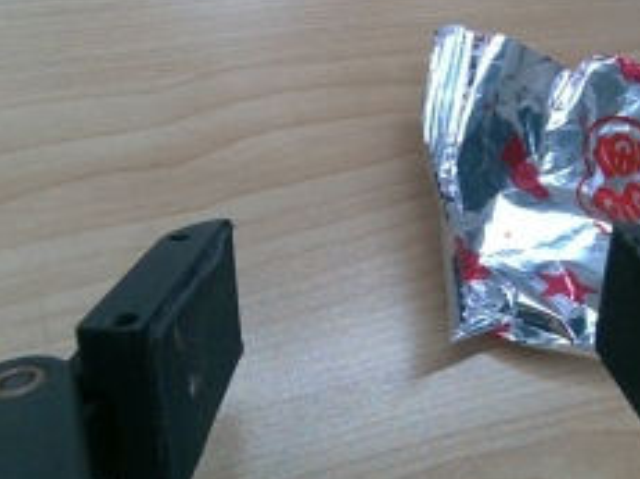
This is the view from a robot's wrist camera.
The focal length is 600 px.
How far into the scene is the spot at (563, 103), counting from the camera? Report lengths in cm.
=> It's about 17.7 cm away.
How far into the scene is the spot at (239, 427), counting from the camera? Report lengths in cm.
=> It's about 12.8 cm away.
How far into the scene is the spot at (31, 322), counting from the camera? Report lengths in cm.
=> It's about 13.6 cm away.
